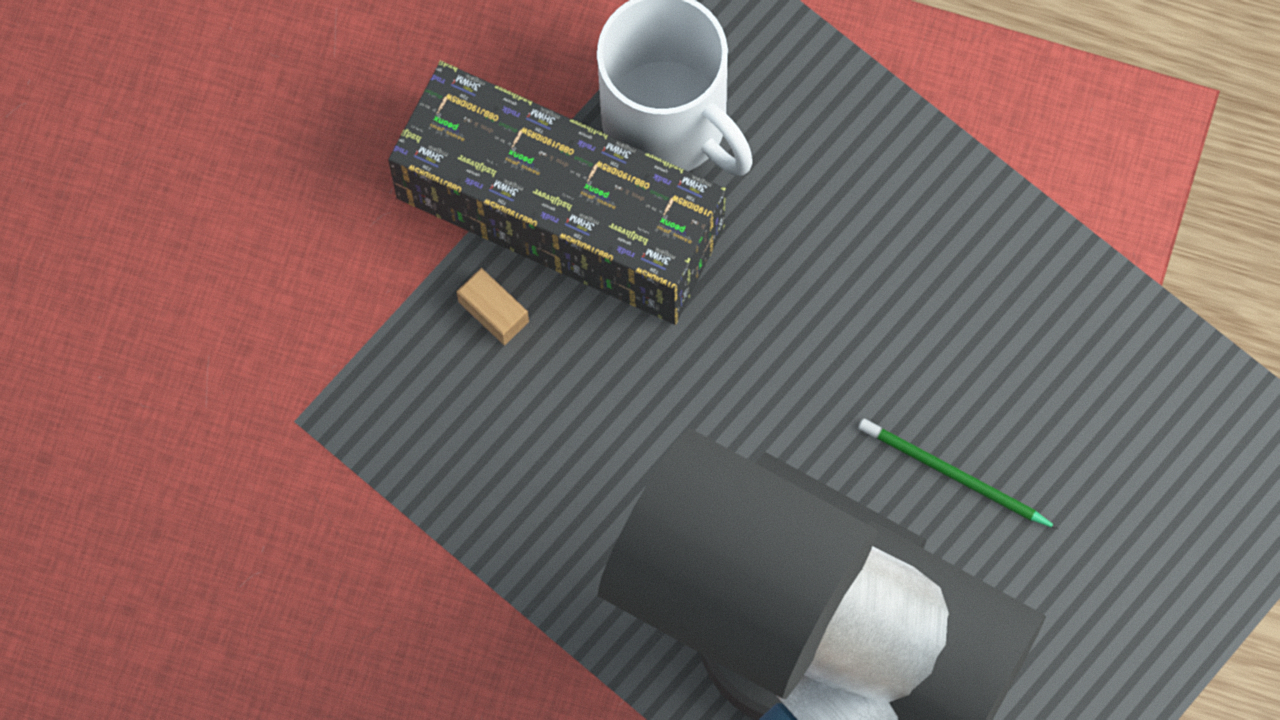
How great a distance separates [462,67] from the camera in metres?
2.517

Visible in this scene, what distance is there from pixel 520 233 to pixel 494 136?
0.203ft

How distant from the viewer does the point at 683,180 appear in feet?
7.919

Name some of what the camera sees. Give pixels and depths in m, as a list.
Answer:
- block [492, 306]: 2.446 m
- pen [953, 472]: 2.428 m

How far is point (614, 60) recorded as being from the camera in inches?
97.04

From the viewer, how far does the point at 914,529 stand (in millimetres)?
2426

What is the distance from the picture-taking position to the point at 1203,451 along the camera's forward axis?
2.437 metres

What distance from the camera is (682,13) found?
2.428 meters

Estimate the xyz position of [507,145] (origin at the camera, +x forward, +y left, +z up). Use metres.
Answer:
(2.422, 0.081, 0.130)

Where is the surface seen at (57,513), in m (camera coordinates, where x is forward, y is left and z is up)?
(2.437, 0.356, -0.094)

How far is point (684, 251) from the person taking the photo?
2401mm

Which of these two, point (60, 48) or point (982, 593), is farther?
point (60, 48)

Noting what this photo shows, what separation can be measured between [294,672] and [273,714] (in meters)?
0.028

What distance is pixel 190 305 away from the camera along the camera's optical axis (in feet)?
8.117

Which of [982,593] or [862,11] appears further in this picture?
[862,11]

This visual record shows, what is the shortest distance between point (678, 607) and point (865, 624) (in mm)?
115

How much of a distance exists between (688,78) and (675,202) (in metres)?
0.128
